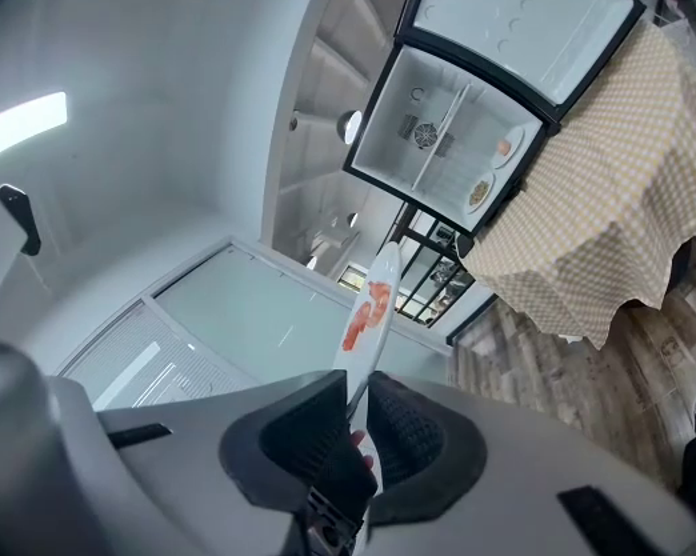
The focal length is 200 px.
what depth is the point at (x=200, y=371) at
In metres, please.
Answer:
From the lens, the point at (x=200, y=371) is about 1.02 metres away.
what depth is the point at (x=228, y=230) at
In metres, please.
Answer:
From the lens, the point at (x=228, y=230) is about 1.93 metres away.
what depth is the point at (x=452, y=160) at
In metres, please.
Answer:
From the lens, the point at (x=452, y=160) is about 0.61 metres away.
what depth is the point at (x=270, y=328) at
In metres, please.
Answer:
From the lens, the point at (x=270, y=328) is about 1.41 metres away.
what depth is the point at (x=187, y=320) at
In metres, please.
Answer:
From the lens, the point at (x=187, y=320) is about 1.21 metres away.
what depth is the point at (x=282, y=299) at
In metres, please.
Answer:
From the lens, the point at (x=282, y=299) is about 1.62 metres away.
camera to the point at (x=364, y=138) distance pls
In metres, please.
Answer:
Looking through the camera, the point at (x=364, y=138) is about 0.51 metres away.
